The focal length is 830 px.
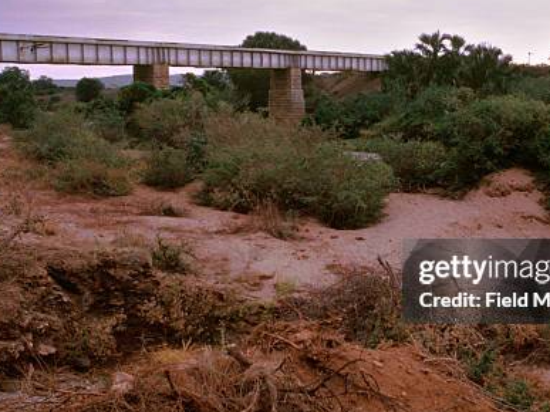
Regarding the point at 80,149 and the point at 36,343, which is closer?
the point at 36,343

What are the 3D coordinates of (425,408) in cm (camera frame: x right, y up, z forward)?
(90, -121, 493)

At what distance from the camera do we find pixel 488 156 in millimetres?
16149

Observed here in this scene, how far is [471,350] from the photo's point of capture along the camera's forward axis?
6.82 m

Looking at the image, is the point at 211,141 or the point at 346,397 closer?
the point at 346,397

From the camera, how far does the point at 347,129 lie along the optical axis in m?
35.3

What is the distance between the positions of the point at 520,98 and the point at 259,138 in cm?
625

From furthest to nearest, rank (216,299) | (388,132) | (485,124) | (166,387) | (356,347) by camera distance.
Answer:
1. (388,132)
2. (485,124)
3. (216,299)
4. (356,347)
5. (166,387)

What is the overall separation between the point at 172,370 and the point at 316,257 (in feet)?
20.8

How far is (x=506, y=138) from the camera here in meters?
16.1

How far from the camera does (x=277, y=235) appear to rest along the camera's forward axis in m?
12.0

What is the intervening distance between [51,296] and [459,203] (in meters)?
8.86

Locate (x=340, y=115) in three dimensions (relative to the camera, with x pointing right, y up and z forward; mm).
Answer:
(2951, 4074, 37081)

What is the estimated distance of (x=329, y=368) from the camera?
4941 mm

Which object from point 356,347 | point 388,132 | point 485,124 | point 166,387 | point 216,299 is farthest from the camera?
point 388,132

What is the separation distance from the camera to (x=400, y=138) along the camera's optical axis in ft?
61.1

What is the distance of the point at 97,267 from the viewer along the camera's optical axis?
910cm

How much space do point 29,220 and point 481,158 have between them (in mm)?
9262

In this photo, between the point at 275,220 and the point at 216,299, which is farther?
the point at 275,220

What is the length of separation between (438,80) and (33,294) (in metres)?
37.0

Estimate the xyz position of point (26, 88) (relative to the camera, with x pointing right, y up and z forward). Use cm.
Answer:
(-968, 458, 3275)

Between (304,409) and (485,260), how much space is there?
18.7 ft

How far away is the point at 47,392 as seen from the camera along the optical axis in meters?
4.77
